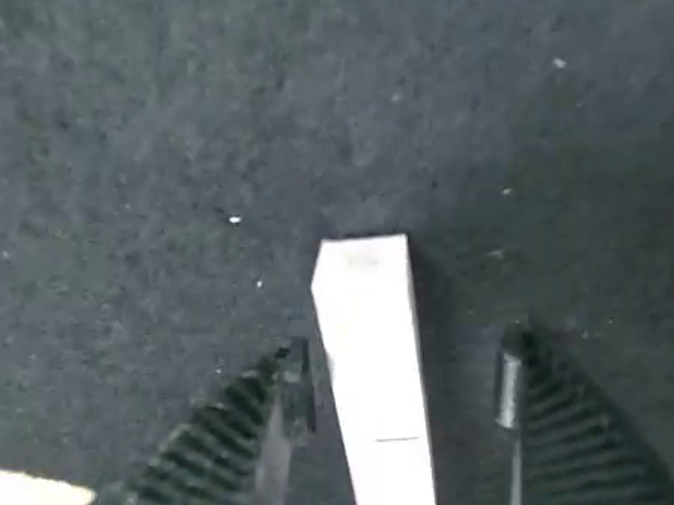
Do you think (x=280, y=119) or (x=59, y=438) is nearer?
(x=280, y=119)

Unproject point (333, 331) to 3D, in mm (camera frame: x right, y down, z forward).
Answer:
(-1, 14, 117)

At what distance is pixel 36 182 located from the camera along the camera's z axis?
0.13 meters

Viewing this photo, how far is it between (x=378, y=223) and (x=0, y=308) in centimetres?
8.3

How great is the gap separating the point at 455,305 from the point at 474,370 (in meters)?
0.01

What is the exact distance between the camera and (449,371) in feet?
0.44

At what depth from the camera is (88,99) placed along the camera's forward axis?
12.2 cm

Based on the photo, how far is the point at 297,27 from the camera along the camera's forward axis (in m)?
0.11

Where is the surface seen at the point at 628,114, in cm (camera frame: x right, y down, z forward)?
(4.6, -2.2, 10.4)

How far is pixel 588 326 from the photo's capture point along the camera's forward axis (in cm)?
12.1

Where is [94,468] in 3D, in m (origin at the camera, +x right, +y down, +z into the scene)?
(-0.058, 0.051, 0.166)

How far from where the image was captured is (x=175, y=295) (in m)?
0.14

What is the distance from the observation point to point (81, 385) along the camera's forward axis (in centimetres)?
15.4

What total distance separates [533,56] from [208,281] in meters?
0.07

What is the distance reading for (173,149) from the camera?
0.12 m

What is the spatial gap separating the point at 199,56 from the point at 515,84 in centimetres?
5.1

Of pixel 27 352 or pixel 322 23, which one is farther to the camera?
pixel 27 352

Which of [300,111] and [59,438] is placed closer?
[300,111]

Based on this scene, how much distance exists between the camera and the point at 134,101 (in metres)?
0.12

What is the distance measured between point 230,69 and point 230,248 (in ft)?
0.11

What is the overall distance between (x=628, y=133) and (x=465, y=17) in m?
0.03
